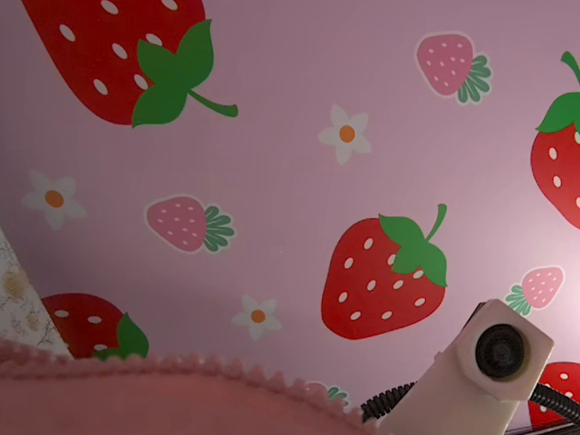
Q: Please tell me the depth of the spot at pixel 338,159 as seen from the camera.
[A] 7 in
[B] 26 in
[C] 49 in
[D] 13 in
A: [B]
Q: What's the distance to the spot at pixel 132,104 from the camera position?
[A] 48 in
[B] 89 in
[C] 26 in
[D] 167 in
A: [C]
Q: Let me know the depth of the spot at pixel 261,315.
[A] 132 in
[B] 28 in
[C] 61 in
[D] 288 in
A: [B]
